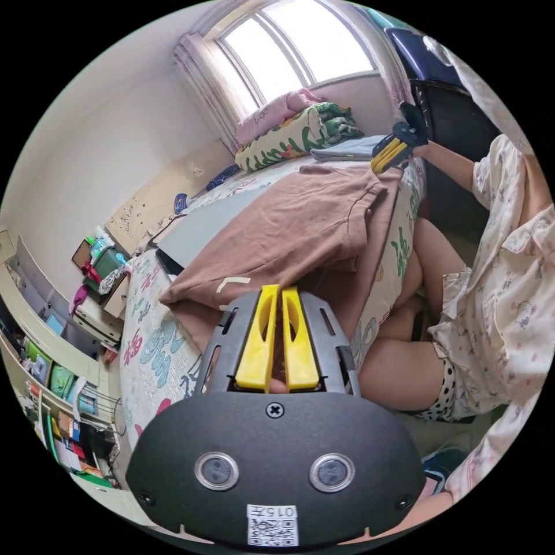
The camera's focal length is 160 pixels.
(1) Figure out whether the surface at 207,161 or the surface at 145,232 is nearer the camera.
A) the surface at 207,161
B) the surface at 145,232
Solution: B
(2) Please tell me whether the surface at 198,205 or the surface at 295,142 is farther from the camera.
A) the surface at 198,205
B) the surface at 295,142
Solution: A
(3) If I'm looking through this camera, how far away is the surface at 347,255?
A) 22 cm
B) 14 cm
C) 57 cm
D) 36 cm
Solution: A
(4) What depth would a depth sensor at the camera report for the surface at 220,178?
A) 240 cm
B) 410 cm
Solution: A
